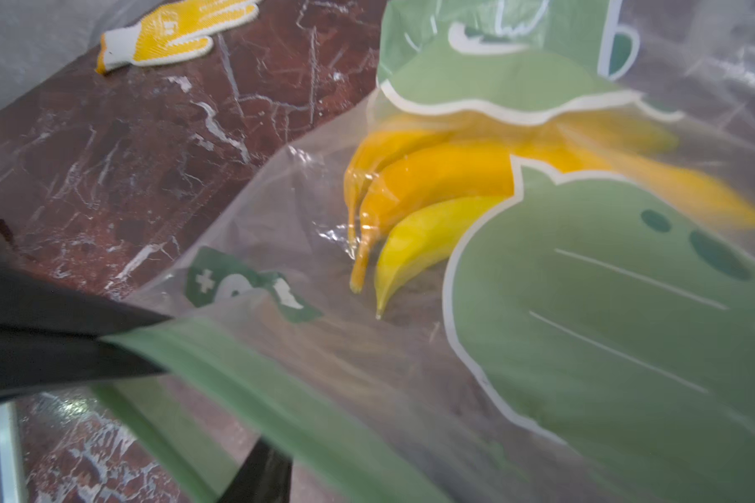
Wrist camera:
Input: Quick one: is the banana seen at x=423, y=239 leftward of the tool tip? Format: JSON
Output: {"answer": false}
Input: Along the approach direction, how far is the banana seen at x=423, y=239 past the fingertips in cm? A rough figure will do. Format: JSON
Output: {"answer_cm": 7}
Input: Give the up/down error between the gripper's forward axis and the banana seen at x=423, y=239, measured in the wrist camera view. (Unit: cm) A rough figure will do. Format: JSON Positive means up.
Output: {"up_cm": 3}
